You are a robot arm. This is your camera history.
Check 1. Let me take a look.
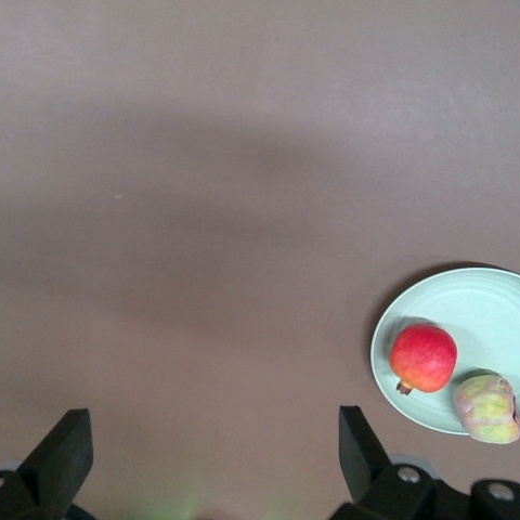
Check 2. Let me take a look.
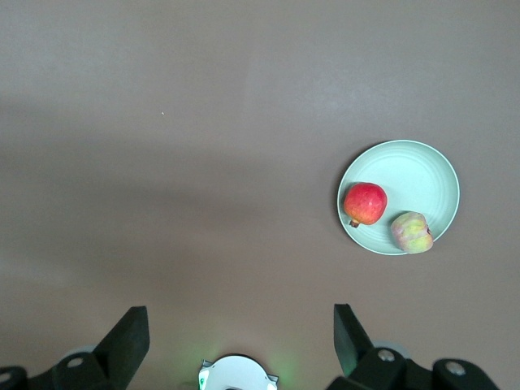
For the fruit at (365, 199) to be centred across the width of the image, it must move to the left.
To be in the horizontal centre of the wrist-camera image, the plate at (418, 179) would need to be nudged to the left.
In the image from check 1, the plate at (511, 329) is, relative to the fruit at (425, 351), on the right.
